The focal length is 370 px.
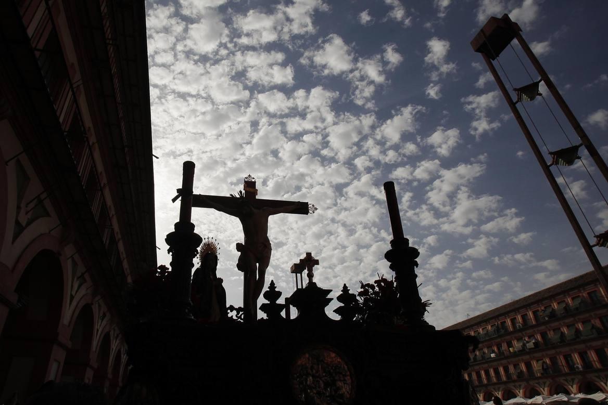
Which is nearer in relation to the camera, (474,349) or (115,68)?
(474,349)

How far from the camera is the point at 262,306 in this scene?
365 centimetres

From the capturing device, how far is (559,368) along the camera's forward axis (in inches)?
1440

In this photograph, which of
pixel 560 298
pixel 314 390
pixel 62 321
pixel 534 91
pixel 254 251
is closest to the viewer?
pixel 314 390

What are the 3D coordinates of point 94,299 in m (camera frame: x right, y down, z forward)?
(-6.73, 3.10, 11.85)

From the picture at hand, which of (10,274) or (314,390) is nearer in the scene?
(314,390)

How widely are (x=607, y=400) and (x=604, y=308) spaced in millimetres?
16403

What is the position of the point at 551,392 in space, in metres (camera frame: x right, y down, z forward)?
(23.55, 18.15, 36.97)

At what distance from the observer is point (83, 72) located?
9049 mm

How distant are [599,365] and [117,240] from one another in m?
40.3

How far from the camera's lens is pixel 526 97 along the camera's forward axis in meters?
11.0

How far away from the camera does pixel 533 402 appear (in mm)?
26591

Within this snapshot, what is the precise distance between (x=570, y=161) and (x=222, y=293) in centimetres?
944

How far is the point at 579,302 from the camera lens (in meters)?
36.8

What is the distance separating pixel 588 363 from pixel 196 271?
4105cm

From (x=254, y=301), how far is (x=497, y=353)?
153ft

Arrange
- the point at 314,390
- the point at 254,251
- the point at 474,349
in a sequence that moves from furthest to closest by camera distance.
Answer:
the point at 254,251
the point at 474,349
the point at 314,390

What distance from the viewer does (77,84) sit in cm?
864

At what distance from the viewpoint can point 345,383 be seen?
3381 mm

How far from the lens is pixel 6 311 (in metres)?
6.20

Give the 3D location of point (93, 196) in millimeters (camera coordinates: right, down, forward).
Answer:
(-6142, -165, 10675)

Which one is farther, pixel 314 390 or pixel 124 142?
pixel 124 142

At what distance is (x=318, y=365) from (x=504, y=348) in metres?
47.2
